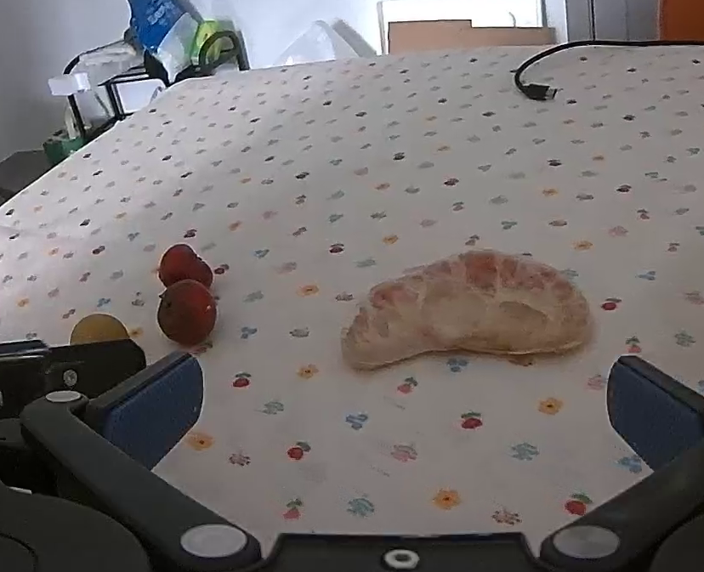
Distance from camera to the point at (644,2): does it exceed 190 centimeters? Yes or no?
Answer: No
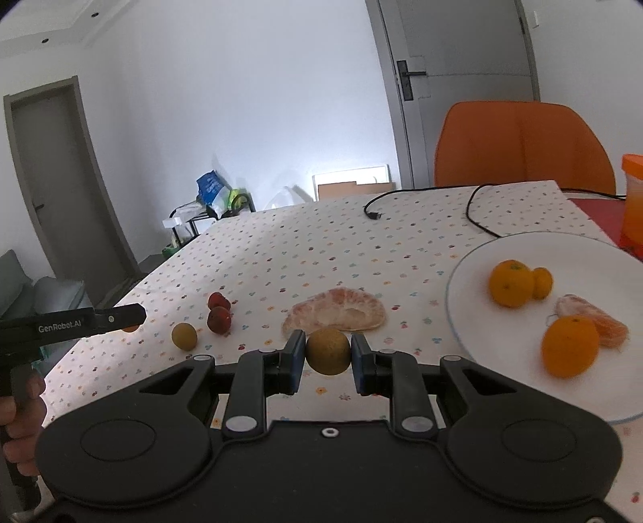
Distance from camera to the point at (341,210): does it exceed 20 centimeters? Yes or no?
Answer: Yes
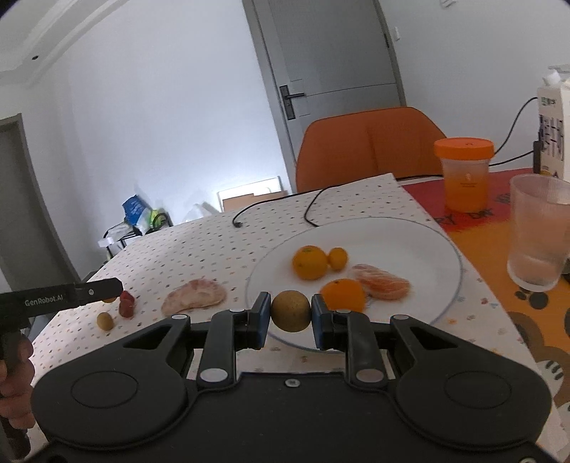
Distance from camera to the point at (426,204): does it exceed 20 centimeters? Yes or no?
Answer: Yes
